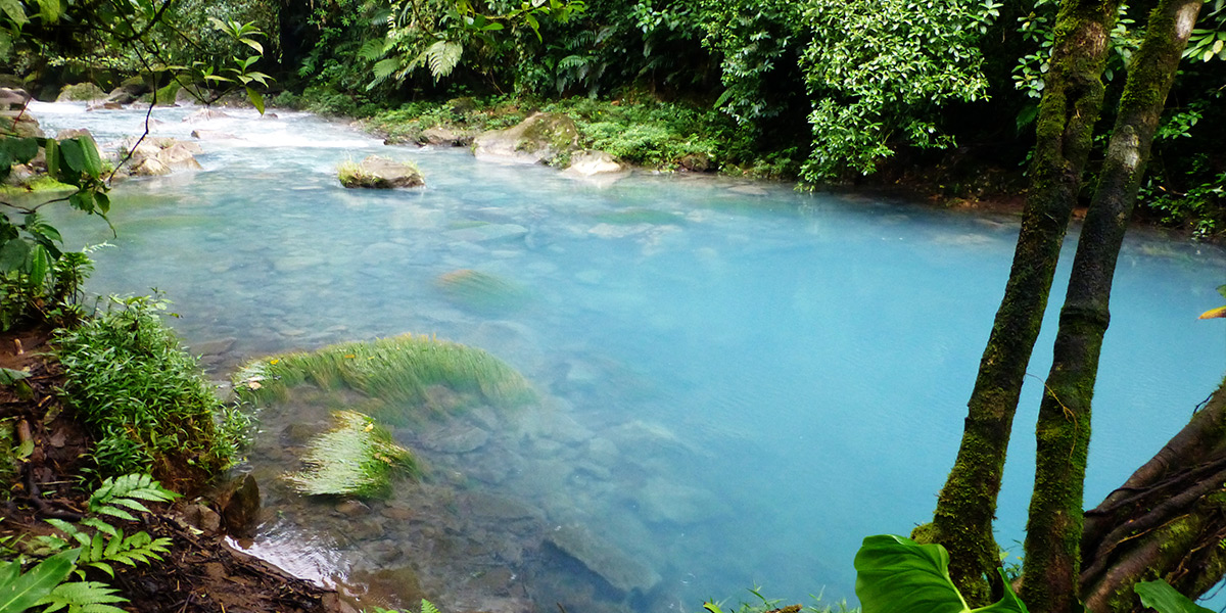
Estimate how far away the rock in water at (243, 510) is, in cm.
283.2
